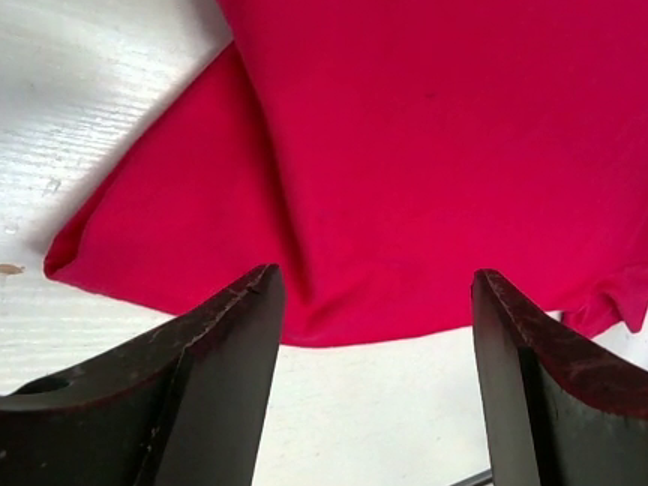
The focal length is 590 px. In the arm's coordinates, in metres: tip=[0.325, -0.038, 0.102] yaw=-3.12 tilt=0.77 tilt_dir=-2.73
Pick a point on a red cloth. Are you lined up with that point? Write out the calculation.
Red cloth: at (495, 47)
Where the gripper would land if lowered straight down: (225, 161)
Gap right in the picture ≈ 0.133 m
Gap up in the picture ≈ 0.008 m
Picture right, in the arm's axes = (cos(yaw), sin(yaw)) = (cos(-3.12), sin(-3.12)) = (-1.000, -0.022)
Picture up, in the arm's axes = (-sin(yaw), cos(yaw)) = (0.022, -1.000)
Move = gap right * picture right + gap up * picture up = 0.133 * (-1.000, -0.022) + 0.008 * (0.022, -1.000) = (-0.133, -0.011) m
Target = tip + move = (0.325, -0.038) + (-0.133, -0.011) = (0.192, -0.049) m
Length of the move = sqrt((-0.133)^2 + (-0.011)^2) = 0.133 m
Lined up (within 0.02 m)? 0.133 >= 0.02, so no
